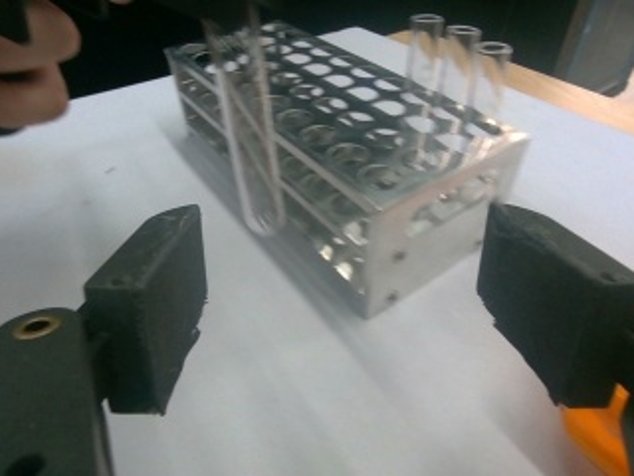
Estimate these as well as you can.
**i need the depth for the spot at pixel x=139, y=197**
The spot at pixel x=139, y=197 sits about 0.306 m away.

**depth check: the spot at pixel x=153, y=119 beyond the spot at pixel x=421, y=82? Return a boolean.**
true

**Guess how far the spot at pixel x=631, y=201 is from the lens.**
It's roughly 0.291 m from the lens.

**distance camera the spot at pixel x=343, y=363**
It's roughly 0.207 m from the lens.

**Measured from the camera, is the spot at pixel x=470, y=227 farther than the spot at pixel x=0, y=213? Return a boolean.**
false

**Not the pixel distance, the real one: how far is the spot at pixel x=0, y=213 from the spot at pixel x=139, y=197?**
About 0.095 m, straight-line.

**Work out how far the spot at pixel x=631, y=201 is from the spot at pixel x=343, y=363.**
Somewhere around 0.233 m.

